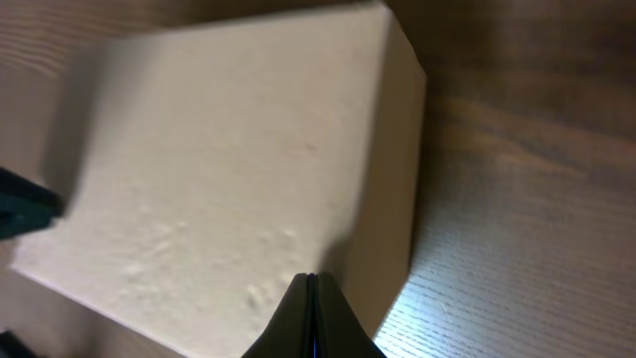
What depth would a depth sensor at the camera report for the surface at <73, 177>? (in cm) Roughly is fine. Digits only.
18

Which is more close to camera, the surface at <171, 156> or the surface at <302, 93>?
surface at <302, 93>

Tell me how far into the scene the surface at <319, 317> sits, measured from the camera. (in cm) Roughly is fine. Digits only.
7

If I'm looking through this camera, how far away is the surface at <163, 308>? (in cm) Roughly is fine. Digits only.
13

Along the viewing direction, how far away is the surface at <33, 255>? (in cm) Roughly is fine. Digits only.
18

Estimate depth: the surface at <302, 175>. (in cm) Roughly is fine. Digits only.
12

